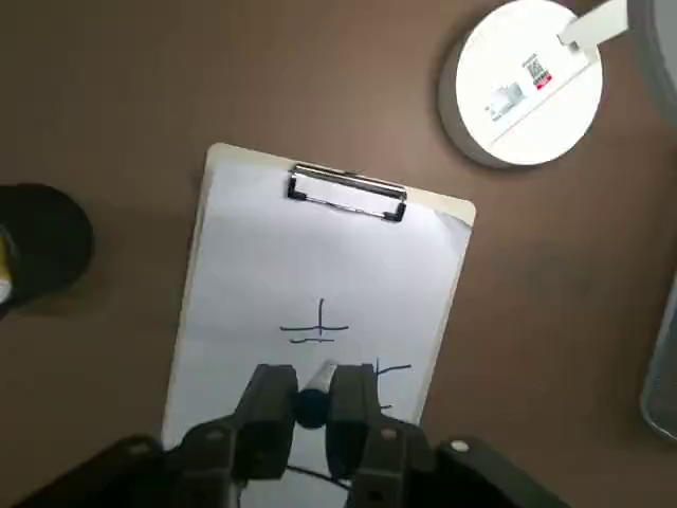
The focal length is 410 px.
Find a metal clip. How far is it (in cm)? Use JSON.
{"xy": [346, 193], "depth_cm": 32.5}
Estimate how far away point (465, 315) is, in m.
0.362
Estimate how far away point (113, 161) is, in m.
0.304
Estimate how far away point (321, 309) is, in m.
0.342
